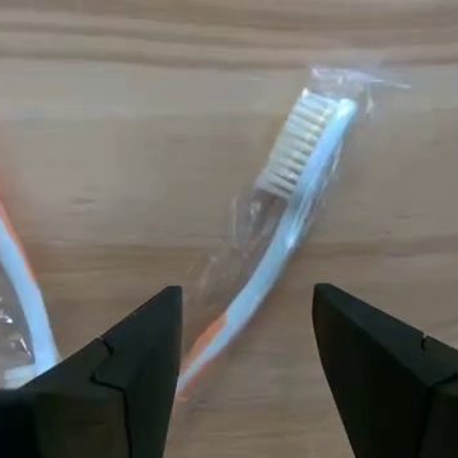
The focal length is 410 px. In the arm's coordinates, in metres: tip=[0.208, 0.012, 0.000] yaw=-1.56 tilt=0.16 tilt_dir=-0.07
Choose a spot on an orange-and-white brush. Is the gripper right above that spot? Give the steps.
Orange-and-white brush: pixel (276, 242)
Spot straight below the gripper: (248, 280)
Gap right in the image ≈ 0.009 m
Gap up in the image ≈ 0.011 m
Image right, in the arm's axes = (cos(yaw), sin(yaw)) = (cos(-1.56), sin(-1.56)) = (0.011, -1.000)
Image up, in the arm's axes = (-sin(yaw), cos(yaw)) = (1.000, 0.011)
Move = gap right · image right + gap up · image up = 0.009 · (0.011, -1.000) + 0.011 · (1.000, 0.011) = (0.011, -0.009) m
New position = tip + move = (0.208, 0.012) + (0.011, -0.009) = (0.219, 0.003) m
Length of the move = √(0.011² + (-0.009)²) = 0.014 m
Lined up (within 0.02 m)? 0.014 < 0.02, so yes
